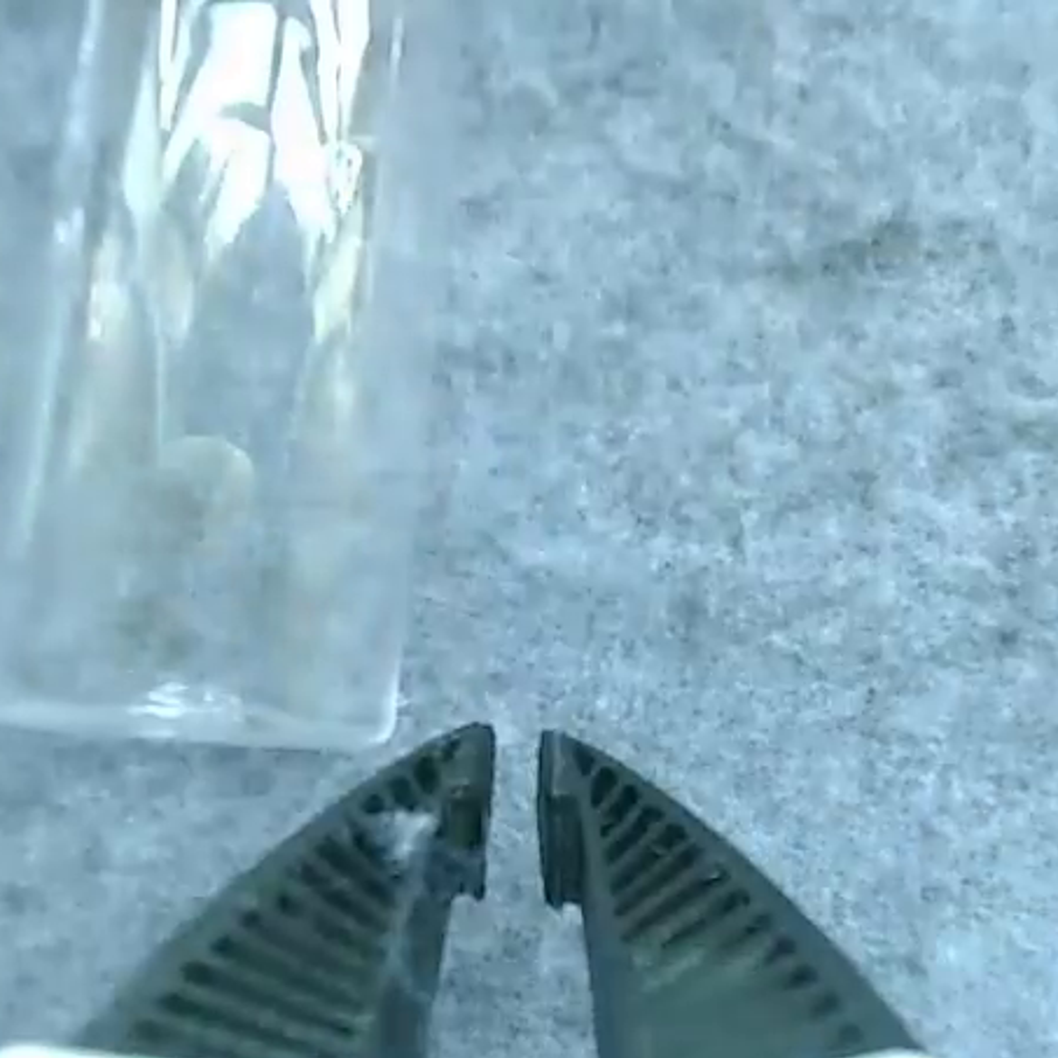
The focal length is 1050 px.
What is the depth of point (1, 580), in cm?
13.0
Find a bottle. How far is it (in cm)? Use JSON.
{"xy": [197, 582], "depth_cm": 13.2}
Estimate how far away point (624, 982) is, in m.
0.086
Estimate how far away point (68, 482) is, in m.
0.132
